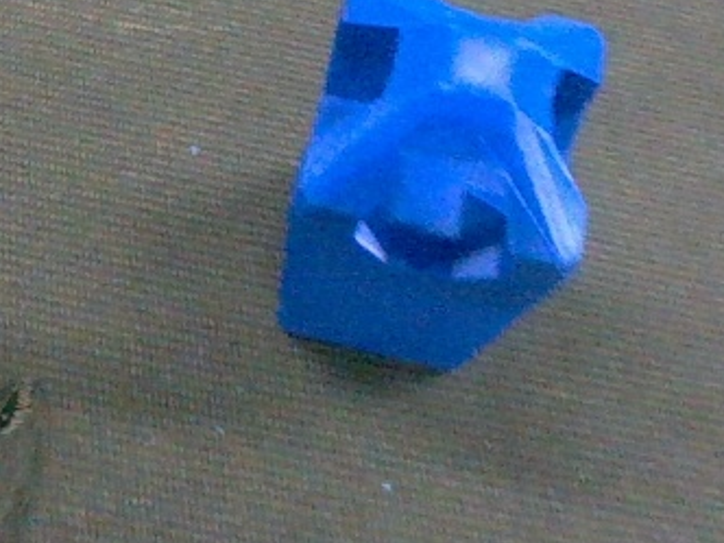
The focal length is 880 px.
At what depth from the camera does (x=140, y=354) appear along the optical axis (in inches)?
7.79

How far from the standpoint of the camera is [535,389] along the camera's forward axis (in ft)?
0.680

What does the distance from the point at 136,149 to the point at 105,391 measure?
6.0 centimetres

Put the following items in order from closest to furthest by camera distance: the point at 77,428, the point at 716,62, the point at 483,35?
1. the point at 483,35
2. the point at 77,428
3. the point at 716,62

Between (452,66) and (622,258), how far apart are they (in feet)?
0.356

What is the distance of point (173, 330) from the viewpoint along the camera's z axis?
0.200 meters

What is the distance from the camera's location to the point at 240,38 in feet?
0.744

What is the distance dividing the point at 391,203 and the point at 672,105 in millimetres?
145

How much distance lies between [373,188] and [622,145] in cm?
12.6

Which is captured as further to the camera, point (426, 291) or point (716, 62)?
point (716, 62)

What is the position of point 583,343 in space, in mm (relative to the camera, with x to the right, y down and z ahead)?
(52, 17, 212)

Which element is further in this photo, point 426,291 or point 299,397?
point 299,397

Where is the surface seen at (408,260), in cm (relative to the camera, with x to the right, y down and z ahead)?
(0.6, -0.2, 12.4)

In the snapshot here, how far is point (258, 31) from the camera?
0.228m

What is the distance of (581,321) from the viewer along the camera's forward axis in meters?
0.214

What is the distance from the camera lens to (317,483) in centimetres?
19.4

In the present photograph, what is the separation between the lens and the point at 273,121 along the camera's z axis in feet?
0.722

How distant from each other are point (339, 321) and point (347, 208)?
55 millimetres

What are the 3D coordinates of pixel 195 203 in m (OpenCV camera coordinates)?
(-0.041, -0.017, 0.210)

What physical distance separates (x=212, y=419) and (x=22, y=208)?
0.224ft

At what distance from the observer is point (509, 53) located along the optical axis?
0.133 metres

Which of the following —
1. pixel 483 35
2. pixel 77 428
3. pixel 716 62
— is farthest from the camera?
pixel 716 62

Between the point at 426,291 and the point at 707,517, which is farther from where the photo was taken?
the point at 707,517
